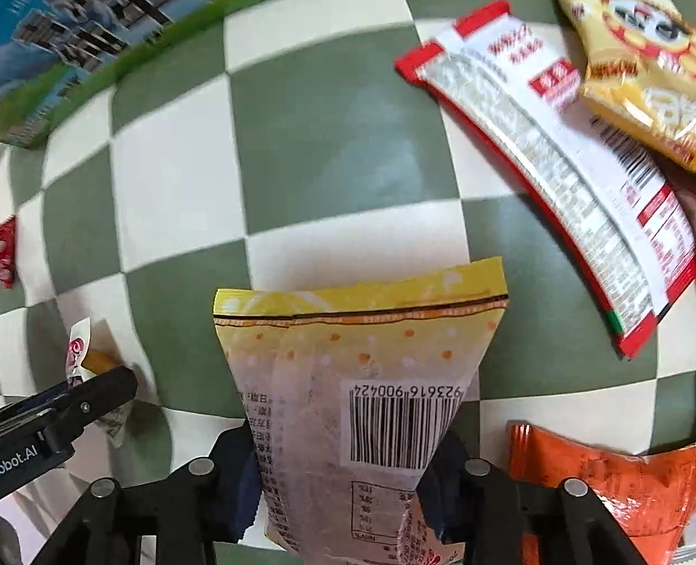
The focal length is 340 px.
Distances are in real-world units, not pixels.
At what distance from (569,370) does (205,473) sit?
130 millimetres

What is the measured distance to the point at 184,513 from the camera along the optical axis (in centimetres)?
5.7

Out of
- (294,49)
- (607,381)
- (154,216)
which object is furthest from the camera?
(154,216)

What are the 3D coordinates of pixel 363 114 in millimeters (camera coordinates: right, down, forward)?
(6, -68, 126)

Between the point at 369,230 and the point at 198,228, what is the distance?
79mm

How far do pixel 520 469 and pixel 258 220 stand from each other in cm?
14.8

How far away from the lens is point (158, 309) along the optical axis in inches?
6.16

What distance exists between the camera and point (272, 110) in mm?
135

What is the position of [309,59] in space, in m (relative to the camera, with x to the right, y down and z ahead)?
(-0.016, -0.101, 0.130)

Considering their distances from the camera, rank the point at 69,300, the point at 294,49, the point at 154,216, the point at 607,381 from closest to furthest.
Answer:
1. the point at 607,381
2. the point at 294,49
3. the point at 154,216
4. the point at 69,300

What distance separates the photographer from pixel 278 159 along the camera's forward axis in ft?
0.446

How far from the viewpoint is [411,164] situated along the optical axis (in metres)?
0.124

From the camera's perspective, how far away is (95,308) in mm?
170

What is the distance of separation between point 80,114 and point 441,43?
237 millimetres

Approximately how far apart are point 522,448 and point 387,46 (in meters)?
0.173

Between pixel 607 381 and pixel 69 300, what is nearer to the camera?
pixel 607 381

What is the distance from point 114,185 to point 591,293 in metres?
0.243

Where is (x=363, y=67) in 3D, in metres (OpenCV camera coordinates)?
(0.007, -0.091, 0.125)

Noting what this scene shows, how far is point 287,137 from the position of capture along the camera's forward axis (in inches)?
5.29

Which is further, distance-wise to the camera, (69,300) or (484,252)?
(69,300)

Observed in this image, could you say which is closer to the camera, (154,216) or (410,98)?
(410,98)

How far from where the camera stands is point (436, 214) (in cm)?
12.2

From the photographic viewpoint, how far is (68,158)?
173mm
